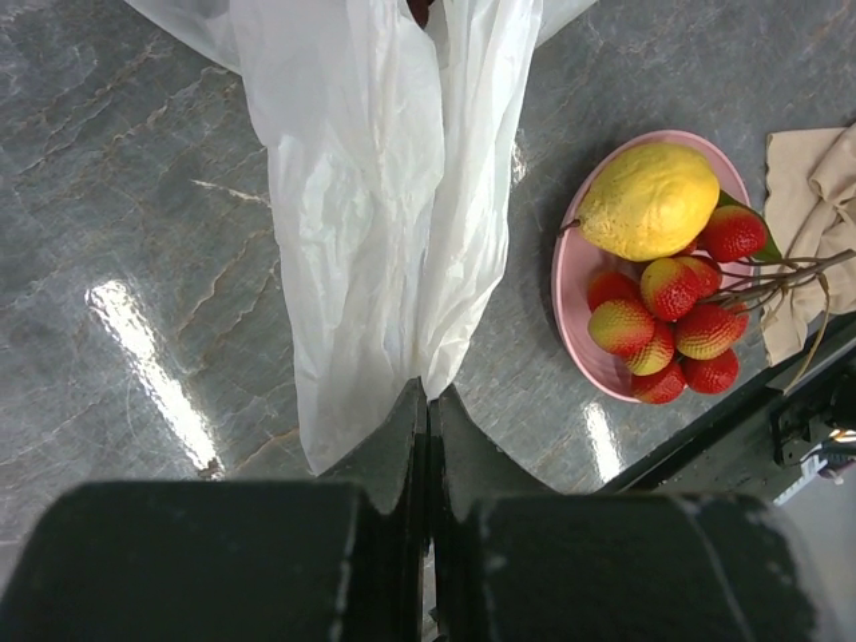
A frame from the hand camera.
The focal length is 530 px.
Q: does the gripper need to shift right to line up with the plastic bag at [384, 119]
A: Nope.
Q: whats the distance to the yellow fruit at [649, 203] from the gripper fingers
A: 22 centimetres.
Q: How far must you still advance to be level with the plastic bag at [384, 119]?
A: 6 centimetres.
